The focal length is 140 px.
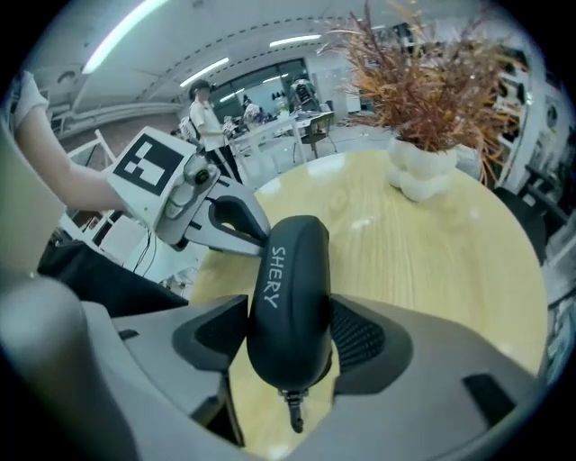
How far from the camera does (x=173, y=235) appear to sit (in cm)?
11.2

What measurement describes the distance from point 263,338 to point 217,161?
176.4 cm

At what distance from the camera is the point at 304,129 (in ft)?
5.219

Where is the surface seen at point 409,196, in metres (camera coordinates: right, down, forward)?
(0.183, -0.045, 0.162)

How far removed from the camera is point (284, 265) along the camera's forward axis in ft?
0.365

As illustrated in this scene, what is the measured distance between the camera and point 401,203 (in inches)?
6.60

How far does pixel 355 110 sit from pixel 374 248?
213.72 inches

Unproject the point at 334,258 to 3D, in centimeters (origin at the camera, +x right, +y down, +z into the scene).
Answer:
(5.4, 3.8, 15.2)

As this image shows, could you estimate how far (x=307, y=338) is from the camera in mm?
84

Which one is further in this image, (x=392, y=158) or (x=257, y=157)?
(x=257, y=157)

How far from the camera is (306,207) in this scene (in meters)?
0.228

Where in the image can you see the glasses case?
(288, 271)

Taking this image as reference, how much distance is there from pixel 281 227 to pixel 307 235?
27mm

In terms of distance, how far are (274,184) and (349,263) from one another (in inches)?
9.82

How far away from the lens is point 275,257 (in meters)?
0.116

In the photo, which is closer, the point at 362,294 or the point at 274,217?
the point at 362,294

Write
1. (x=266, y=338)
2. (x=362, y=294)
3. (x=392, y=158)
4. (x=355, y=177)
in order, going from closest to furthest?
(x=266, y=338)
(x=362, y=294)
(x=392, y=158)
(x=355, y=177)

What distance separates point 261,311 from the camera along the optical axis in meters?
0.094
